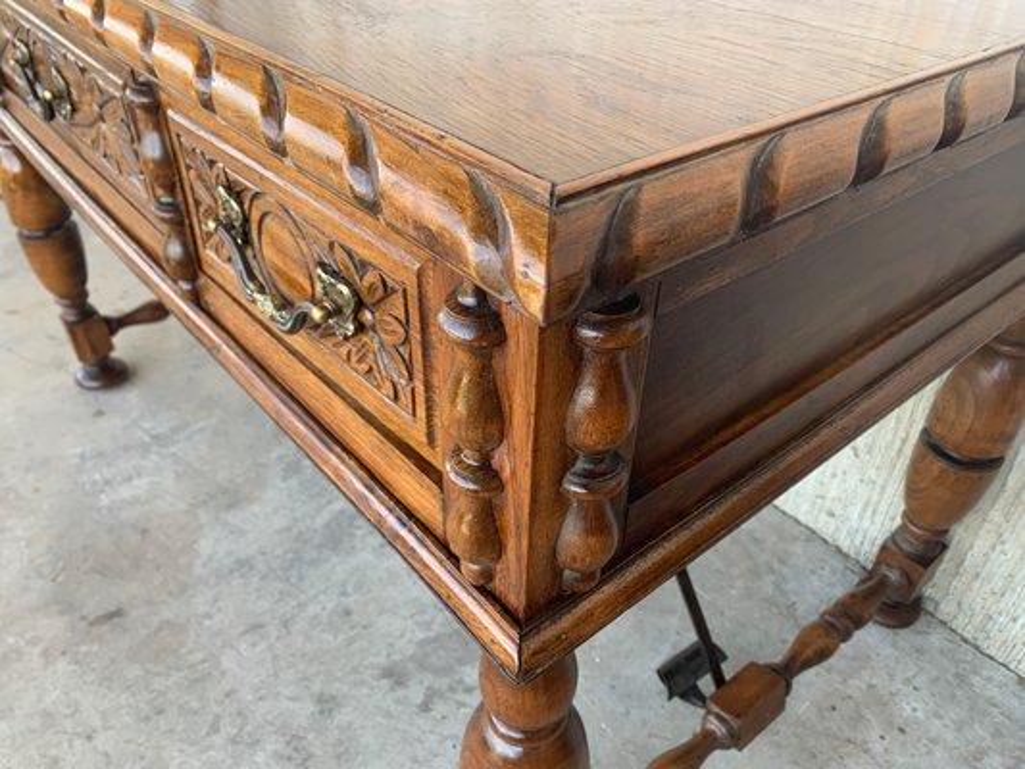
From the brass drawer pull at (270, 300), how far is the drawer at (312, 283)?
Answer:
3.1cm
